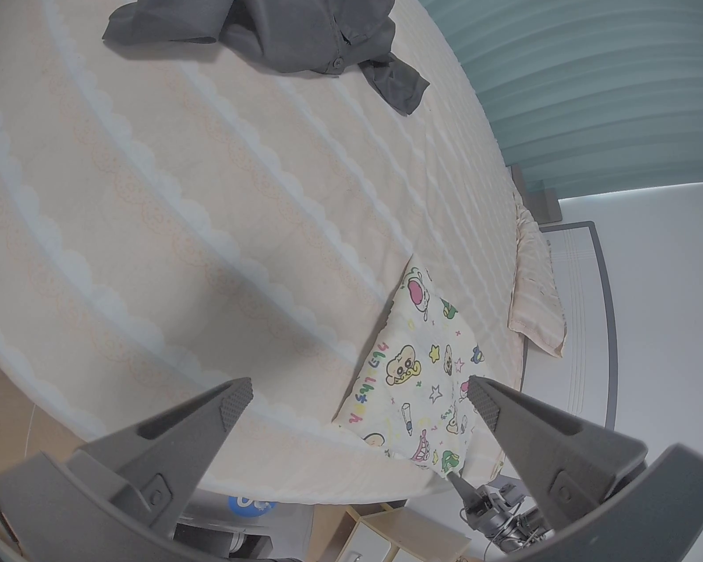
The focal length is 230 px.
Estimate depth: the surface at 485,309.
approximately 50.5 centimeters
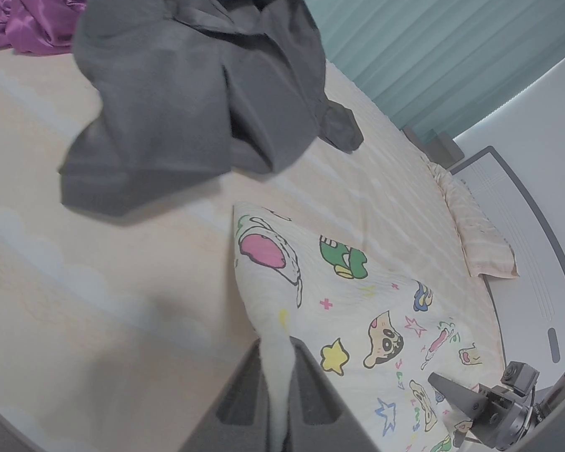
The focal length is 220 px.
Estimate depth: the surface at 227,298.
approximately 12.4 centimeters
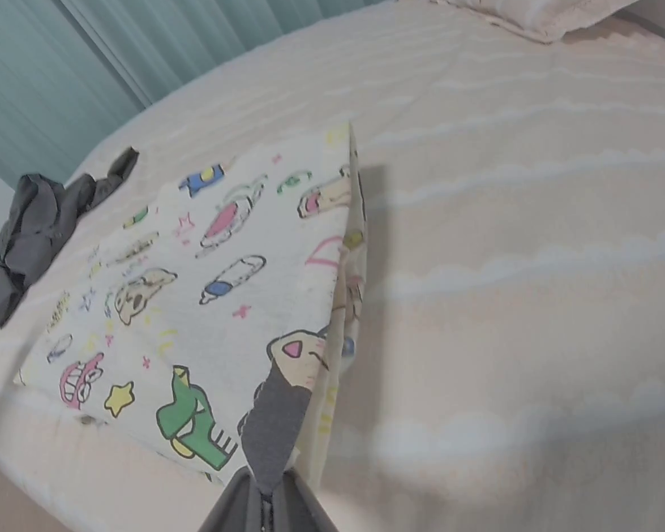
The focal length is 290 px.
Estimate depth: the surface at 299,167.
approximately 16.9 centimeters
